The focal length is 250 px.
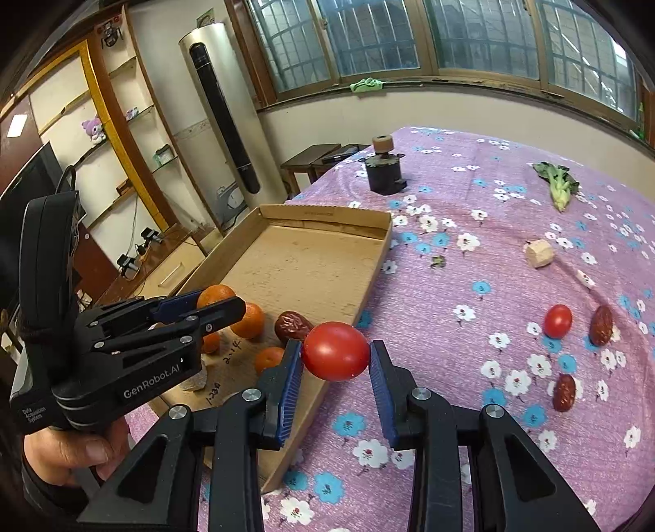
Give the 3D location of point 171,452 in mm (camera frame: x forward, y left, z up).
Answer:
(45, 43, -45)

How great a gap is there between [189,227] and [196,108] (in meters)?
1.018

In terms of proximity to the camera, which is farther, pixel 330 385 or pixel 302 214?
pixel 302 214

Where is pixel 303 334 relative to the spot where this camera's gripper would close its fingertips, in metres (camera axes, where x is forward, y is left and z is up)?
(0.081, 0.027, -0.008)

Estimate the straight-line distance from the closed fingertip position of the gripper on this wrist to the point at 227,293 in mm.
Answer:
97

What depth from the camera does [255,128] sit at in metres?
1.587

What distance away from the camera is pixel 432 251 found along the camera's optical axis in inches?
10.91

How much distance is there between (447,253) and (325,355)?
22.1 centimetres

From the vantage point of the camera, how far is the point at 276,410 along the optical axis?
0.231 ft

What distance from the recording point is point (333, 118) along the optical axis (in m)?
1.404

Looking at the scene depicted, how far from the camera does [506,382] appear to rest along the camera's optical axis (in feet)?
0.520

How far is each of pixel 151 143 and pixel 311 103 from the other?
1.231 m

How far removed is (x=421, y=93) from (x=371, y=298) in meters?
1.294

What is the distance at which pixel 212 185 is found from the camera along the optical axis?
6.050 ft

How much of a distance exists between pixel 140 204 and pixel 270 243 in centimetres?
186.9

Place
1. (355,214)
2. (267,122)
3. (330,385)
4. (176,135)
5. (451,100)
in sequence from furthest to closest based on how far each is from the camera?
(267,122) > (176,135) > (451,100) > (355,214) > (330,385)

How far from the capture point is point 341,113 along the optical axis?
135.3cm

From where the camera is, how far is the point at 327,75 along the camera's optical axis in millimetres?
1350

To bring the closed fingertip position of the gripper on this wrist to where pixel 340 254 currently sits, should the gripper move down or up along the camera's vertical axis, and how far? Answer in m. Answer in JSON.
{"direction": "up", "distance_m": 0.069}

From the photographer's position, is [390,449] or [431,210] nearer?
[390,449]

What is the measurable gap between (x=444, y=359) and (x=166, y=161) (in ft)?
6.717

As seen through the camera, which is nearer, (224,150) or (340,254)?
(340,254)

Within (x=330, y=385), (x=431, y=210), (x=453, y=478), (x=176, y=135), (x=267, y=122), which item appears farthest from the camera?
(x=267, y=122)

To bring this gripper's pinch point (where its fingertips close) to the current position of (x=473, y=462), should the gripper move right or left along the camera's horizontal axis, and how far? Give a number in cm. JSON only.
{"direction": "right", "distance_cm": 4.2}

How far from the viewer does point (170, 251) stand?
144.7 cm

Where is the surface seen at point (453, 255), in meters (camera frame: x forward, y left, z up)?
(0.265, -0.137, 0.031)

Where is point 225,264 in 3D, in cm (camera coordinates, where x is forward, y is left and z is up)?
(32.0, 14.7, 2.5)
